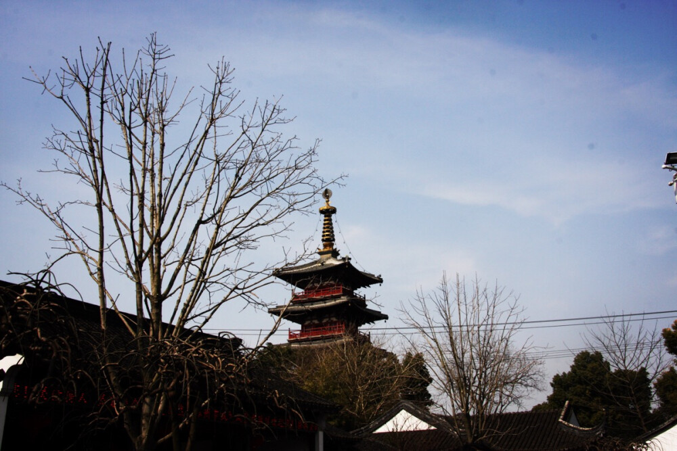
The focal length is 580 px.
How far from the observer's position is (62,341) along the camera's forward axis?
4.96 m

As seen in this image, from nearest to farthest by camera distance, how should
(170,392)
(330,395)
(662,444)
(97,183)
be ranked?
(170,392) < (97,183) < (662,444) < (330,395)

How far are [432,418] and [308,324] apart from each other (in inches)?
616

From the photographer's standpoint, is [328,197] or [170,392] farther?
[328,197]

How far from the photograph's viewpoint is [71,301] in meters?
11.1

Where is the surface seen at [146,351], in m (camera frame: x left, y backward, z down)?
(1.88, -5.71, 1.24)

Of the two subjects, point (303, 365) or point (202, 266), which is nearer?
point (202, 266)

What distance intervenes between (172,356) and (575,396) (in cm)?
3678

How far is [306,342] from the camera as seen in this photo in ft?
116

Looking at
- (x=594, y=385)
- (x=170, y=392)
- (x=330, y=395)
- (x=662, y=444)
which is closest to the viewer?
(x=170, y=392)

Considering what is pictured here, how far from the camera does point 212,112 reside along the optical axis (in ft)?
24.6

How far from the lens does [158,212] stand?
22.2 feet

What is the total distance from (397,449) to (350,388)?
5.84 metres

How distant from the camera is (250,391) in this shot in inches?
257

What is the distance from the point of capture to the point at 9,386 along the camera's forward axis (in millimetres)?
6539

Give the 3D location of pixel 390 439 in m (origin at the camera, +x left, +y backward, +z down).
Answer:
(-1.89, -20.95, 7.73)

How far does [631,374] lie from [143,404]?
106 ft

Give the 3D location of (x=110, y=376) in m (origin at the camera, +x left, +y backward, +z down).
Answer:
(2.30, -5.85, 1.52)

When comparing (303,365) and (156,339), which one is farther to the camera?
(303,365)

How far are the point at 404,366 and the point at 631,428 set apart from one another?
42.6 ft

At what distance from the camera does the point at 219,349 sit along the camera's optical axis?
6055mm

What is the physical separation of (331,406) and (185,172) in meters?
8.44

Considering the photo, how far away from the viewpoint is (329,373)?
83.0 ft
